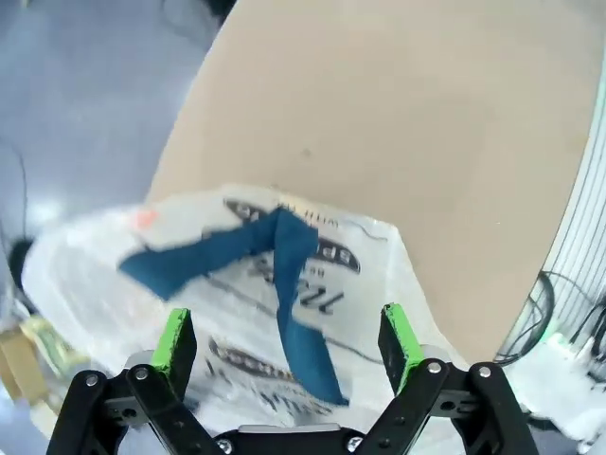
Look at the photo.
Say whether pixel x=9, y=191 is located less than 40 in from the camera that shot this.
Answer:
no
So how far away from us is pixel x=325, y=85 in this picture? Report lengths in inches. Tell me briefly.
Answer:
Somewhere near 17.2 in.
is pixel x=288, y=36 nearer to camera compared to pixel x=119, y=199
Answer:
yes
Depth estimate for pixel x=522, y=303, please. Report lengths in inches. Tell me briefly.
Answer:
Maybe 18.2 in.
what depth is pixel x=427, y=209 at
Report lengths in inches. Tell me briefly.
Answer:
It's about 17.8 in away.
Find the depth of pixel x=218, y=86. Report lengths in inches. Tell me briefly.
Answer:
Somewhere near 17.5 in.
